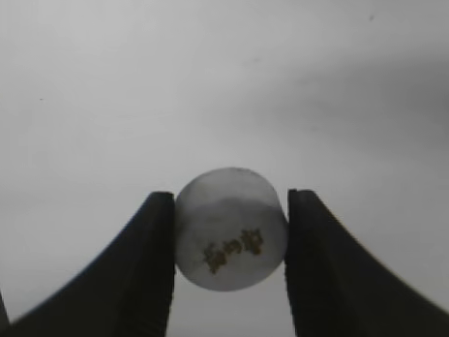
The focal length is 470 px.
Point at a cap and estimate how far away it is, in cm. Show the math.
Pixel: (230, 229)
Edge pixels: (231, 168), (231, 291)
Size in pixels = 291 − 168 = 123 px
Actual size ≈ 3.0 cm
Depth = focal length × actual size ÷ size in pixels = 470 × 3.0 ÷ 123 = 11.5 cm
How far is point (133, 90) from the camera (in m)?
0.254
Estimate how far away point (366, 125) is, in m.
0.250
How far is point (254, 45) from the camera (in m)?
0.242
